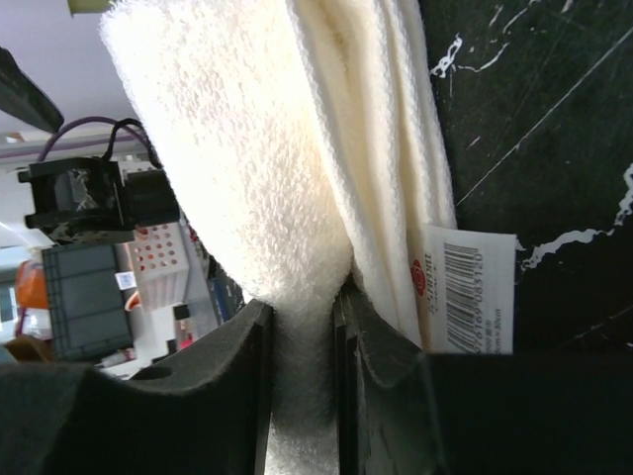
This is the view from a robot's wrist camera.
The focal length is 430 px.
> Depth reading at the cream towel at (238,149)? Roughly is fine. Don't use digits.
twelve centimetres
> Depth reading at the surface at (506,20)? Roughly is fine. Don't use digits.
eight centimetres
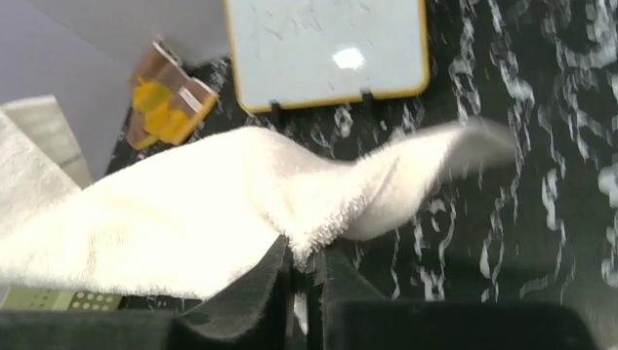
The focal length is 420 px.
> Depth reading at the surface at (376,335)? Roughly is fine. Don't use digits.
four centimetres
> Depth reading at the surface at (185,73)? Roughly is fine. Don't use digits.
eighty-four centimetres
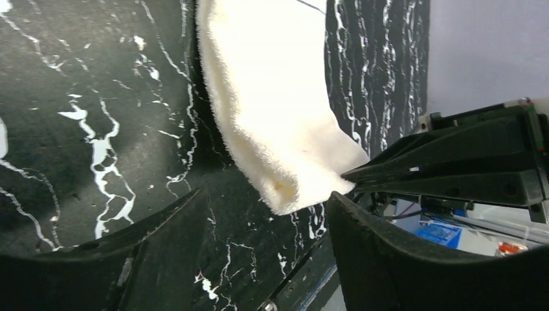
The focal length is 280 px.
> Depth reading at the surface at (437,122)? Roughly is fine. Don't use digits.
twenty-four centimetres
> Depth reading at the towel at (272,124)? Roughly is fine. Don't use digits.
twenty-five centimetres
